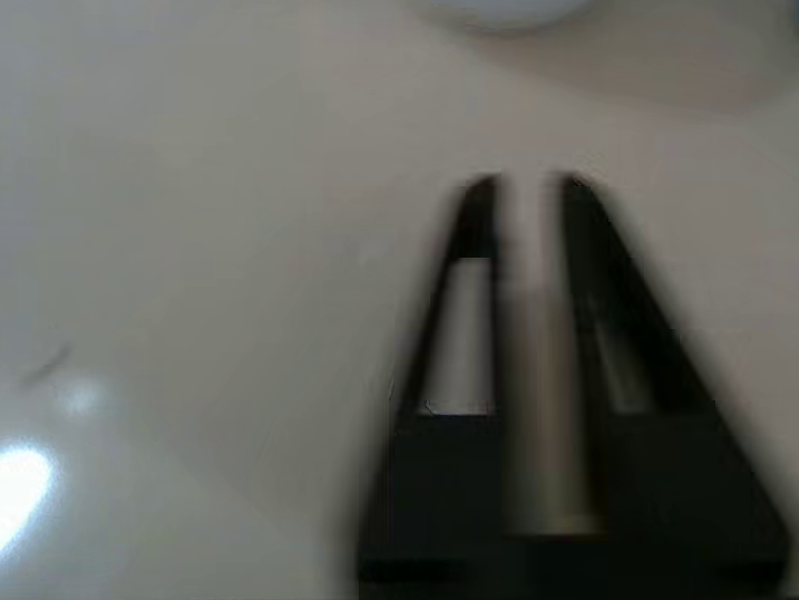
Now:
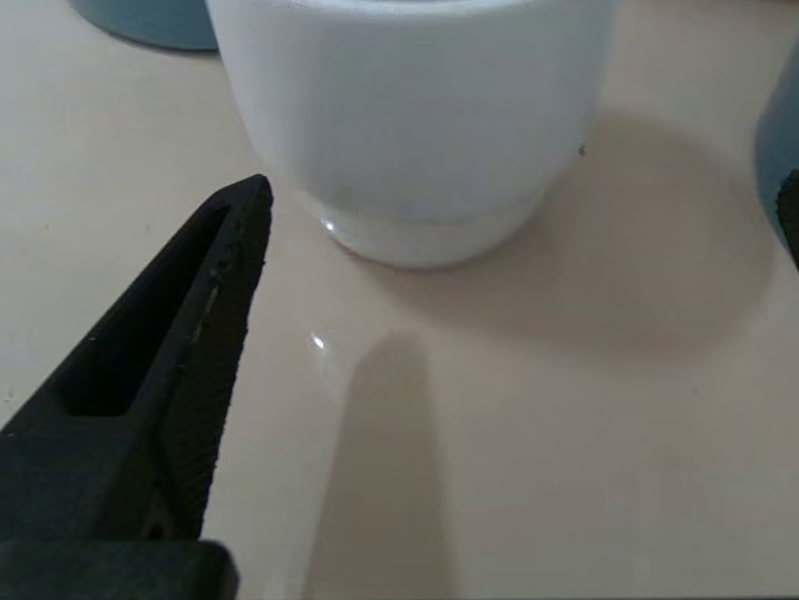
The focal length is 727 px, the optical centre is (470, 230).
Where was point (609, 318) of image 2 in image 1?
[653, 83]
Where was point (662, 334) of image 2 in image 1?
[699, 99]
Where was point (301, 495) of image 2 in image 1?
[385, 172]
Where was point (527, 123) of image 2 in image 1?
out of view
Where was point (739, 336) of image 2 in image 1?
[765, 107]
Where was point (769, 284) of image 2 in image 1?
[795, 76]
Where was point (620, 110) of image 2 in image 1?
out of view
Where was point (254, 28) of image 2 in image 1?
out of view
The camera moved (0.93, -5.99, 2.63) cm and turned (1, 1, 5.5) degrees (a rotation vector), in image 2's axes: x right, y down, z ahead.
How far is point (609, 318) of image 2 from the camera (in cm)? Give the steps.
Match in image 1: (653, 83)
Lens distortion: small
Without the rotation = (653, 83) rotated by (-1, -1, -5.5) degrees = (625, 81)
Disparity in y = 81 - 318 = -237 px
Pixels from centre = 81 - 230 = -149 px
Depth = (focal length * move down - pixels from centre * move ahead) / disparity = (727 * (-5.99) - (-149) * 2.63) / (-237) = (-4354.73 - (-391.87)) / (-237) = -3962.86 / (-237) = 16.7 cm
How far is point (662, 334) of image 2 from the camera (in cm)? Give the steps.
Match in image 1: (699, 99)
Lens distortion: small
Without the rotation = (699, 99) rotated by (-1, -1, -5.5) degrees = (672, 92)
Disparity in y = 92 - 334 = -242 px
Pixels from centre = 92 - 230 = -138 px
Depth = (focal length * move down - pixels from centre * move ahead) / disparity = (727 * (-5.99) - (-138) * 2.63) / (-242) = (-4354.73 - (-362.94)) / (-242) = -3991.79 / (-242) = 16.5 cm
